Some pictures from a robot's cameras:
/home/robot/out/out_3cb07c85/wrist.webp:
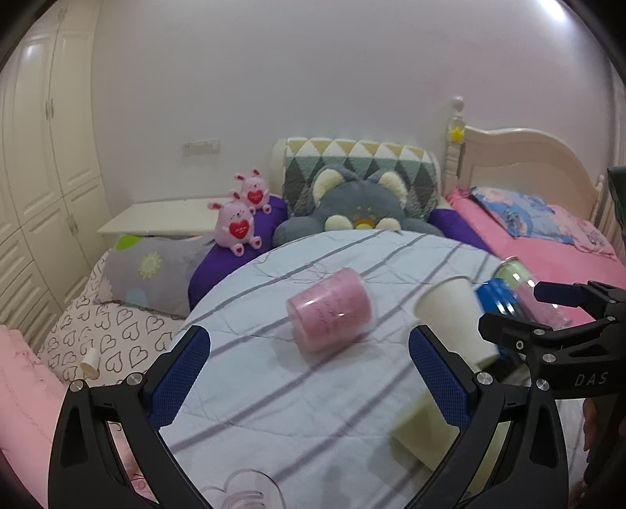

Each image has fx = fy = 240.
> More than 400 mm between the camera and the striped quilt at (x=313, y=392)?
No.
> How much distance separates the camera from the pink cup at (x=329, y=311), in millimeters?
198
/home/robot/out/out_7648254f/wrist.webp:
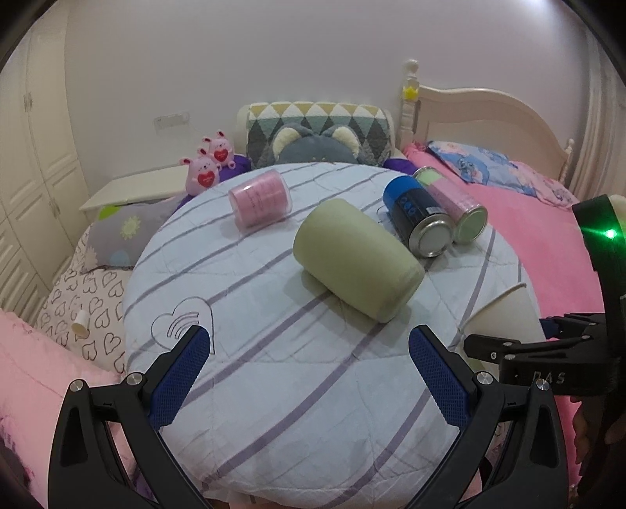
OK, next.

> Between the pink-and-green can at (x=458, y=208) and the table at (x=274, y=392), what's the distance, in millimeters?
291
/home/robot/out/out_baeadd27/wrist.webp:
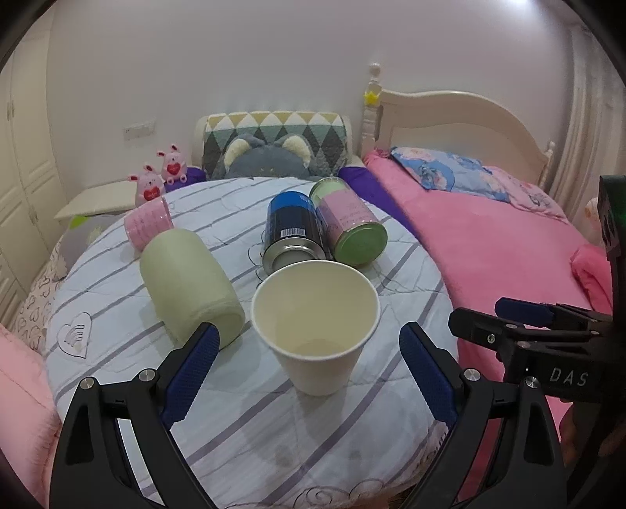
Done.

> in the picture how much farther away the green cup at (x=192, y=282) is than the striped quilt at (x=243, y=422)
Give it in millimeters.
29
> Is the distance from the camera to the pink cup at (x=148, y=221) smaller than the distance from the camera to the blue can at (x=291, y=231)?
No.
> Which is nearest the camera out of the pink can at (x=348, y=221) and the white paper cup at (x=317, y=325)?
white paper cup
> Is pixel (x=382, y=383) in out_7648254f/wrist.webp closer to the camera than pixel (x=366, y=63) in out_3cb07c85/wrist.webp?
Yes.
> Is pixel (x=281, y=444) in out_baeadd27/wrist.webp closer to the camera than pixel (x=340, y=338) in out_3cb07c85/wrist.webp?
Yes.
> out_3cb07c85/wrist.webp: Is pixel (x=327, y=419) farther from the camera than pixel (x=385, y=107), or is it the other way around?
pixel (x=385, y=107)
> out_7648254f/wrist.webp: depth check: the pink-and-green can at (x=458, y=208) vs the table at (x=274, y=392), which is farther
pink-and-green can
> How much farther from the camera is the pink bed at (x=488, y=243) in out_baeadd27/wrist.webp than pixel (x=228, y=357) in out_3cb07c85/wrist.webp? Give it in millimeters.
396
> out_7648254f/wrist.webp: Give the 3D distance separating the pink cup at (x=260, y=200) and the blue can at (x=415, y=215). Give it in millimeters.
182
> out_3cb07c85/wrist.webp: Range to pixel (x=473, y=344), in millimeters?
154
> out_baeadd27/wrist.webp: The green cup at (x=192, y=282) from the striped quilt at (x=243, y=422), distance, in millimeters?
114
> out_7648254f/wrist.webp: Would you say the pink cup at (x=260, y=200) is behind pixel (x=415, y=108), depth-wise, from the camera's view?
No.
